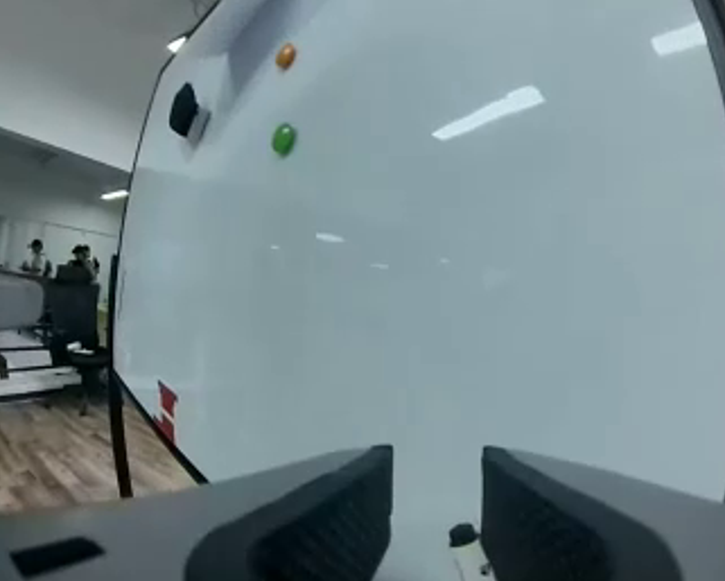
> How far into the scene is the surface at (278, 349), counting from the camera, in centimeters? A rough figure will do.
30 centimeters
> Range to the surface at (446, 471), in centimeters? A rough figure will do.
18 centimeters
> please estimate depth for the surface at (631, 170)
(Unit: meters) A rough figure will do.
0.12 meters
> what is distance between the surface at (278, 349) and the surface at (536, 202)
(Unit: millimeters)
236 millimeters
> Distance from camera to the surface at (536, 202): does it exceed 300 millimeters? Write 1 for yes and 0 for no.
0
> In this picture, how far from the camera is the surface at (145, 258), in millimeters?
674 millimeters
